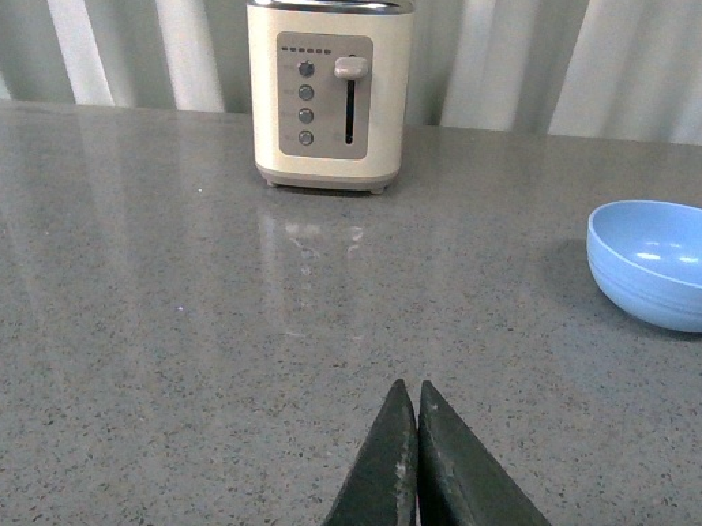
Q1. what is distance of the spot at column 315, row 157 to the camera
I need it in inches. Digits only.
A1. 20.7

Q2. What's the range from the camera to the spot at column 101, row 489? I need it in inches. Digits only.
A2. 9.9

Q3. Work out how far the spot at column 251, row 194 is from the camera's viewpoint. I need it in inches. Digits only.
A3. 21.9

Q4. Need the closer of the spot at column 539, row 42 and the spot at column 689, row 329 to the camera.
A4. spot at column 689, row 329

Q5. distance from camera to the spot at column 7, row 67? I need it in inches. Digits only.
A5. 32.3

